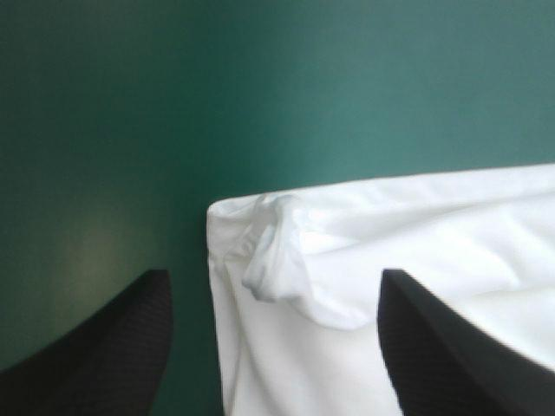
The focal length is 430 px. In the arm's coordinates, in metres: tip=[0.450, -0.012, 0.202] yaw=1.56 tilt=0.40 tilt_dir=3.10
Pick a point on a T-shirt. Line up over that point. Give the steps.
T-shirt: at (348, 287)
Spot straight below the gripper: (274, 252)
Error right in the image ≈ 0.041 m
Error up in the image ≈ -0.022 m
Image right, in the arm's axes = (cos(yaw), sin(yaw)) = (cos(1.56), sin(1.56)) = (0.011, 1.000)
Image up, in the arm's axes = (-sin(yaw), cos(yaw)) = (-1.000, 0.011)
Move = error right × image right + error up × image up = 0.041 × (0.011, 1.000) + (-0.022) × (-1.000, 0.011) = (0.022, 0.041) m
Target = tip + move = (0.450, -0.012) + (0.022, 0.041) = (0.472, 0.029) m
Distance to move = √(0.022² + 0.041²) = 0.047 m
Already lined up (within 0.02 m)? 0.047 ≥ 0.02, so no
